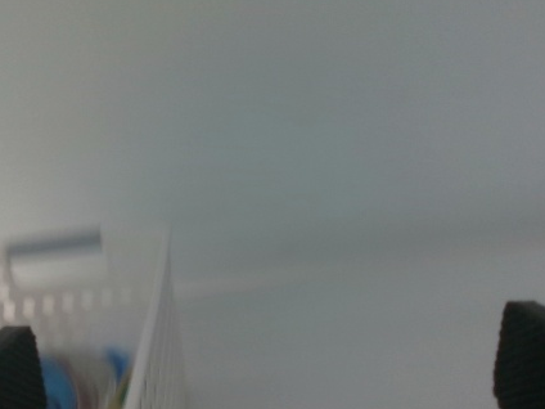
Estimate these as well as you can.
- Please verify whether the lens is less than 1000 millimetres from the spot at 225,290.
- Yes
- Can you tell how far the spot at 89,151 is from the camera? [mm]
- Close to 570 millimetres.
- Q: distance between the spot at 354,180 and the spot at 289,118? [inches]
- That's roughly 4.0 inches.
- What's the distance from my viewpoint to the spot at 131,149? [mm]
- The spot at 131,149 sits about 574 millimetres away.
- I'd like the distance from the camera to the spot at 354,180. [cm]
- Maybe 62.5 centimetres.
